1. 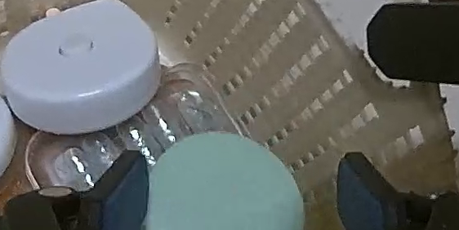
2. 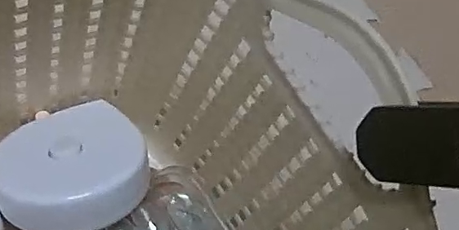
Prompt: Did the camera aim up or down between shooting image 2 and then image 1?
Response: down

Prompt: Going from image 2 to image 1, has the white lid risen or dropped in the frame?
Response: risen

